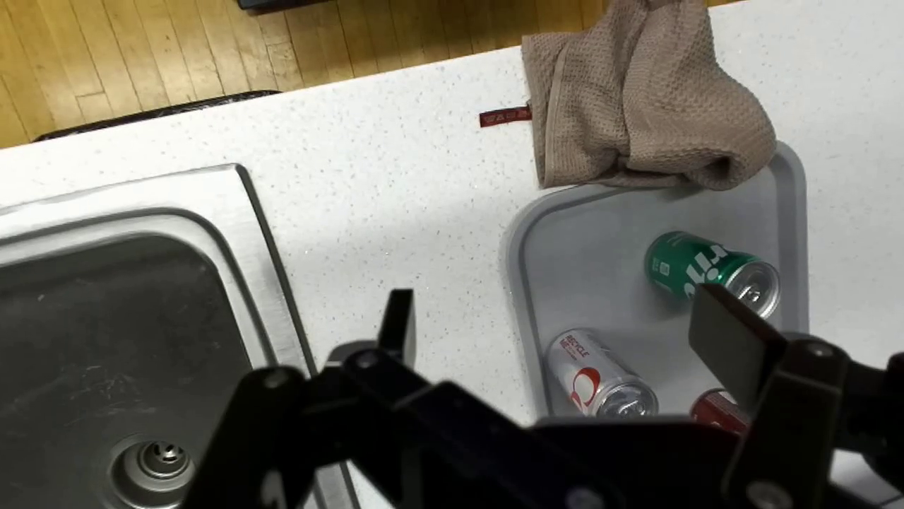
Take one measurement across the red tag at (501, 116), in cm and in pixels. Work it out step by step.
Real span ≈ 4.5 cm
Edges: (479, 120), (530, 111)
Span in pixels = √((530 − 479)² + (120 − 111)²) = 52 px
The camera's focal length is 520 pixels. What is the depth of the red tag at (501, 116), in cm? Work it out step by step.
Distance = focal length × real span ÷ span in pixels = 520 × 4.5 ÷ 52 = 45.0 cm
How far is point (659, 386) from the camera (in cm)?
53.5
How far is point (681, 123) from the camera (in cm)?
39.9
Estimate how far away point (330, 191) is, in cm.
41.9
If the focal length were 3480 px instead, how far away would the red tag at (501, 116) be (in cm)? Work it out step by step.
Distance = focal length × real span ÷ span in pixels = 3480 × 4.5 ÷ 52 = 301.2 cm
